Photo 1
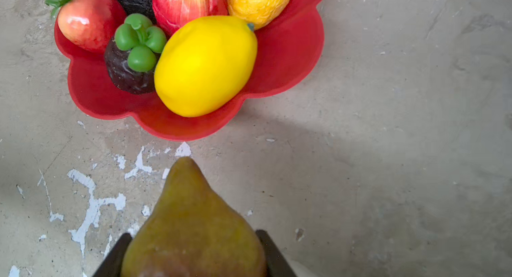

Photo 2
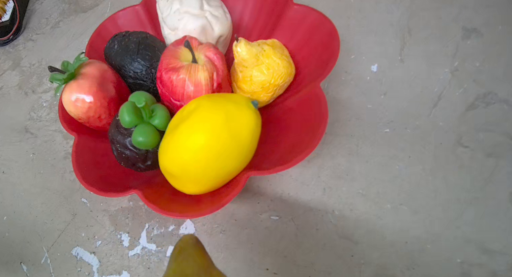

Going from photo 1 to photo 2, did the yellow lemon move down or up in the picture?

down

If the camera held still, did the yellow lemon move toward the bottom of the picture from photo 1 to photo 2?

yes

